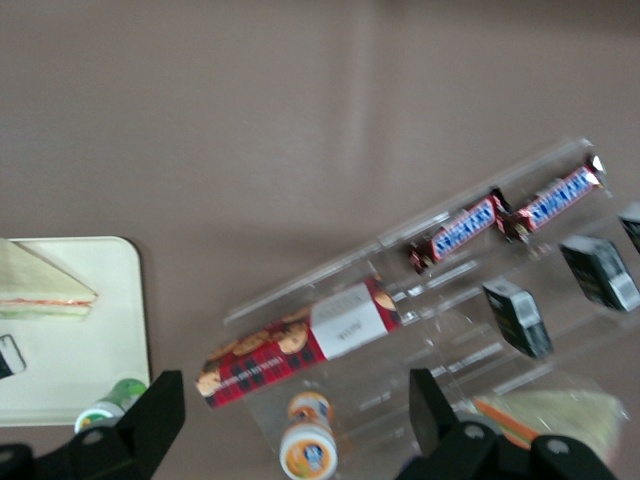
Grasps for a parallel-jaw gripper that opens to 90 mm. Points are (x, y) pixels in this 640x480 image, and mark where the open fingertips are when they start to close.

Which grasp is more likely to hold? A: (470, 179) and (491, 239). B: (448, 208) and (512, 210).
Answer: A

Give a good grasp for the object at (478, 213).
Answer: [[490, 181], [509, 247]]

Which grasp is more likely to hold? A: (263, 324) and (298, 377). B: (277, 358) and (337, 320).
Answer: A

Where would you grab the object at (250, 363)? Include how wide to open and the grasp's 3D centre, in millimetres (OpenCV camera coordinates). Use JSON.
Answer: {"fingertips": [[290, 308], [320, 372]], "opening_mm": 85, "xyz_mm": [-22, 117, 451]}

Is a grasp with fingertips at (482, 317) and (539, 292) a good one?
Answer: Yes

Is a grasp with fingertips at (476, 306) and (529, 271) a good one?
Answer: Yes

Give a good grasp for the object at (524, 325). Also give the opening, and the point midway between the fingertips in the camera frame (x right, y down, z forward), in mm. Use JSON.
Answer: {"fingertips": [[483, 324], [549, 313]], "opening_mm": 73, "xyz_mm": [207, 85, 413]}

